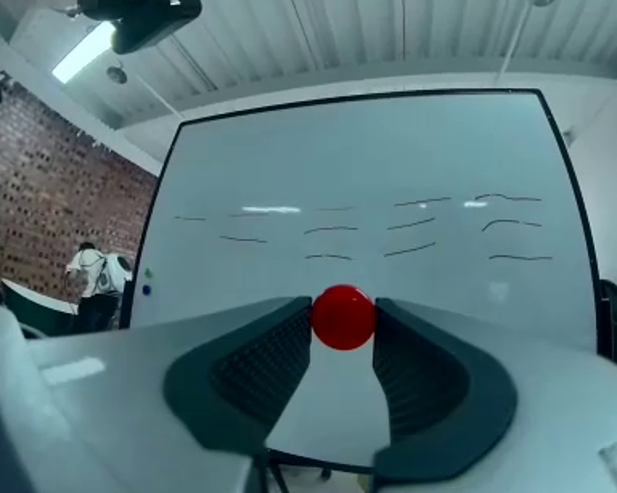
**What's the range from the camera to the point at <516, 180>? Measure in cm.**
41.8 cm

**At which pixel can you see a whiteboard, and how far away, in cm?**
<371, 196>, 53.6 cm

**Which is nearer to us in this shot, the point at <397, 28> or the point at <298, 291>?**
The point at <298, 291>

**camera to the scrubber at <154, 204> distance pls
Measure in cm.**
Not in frame

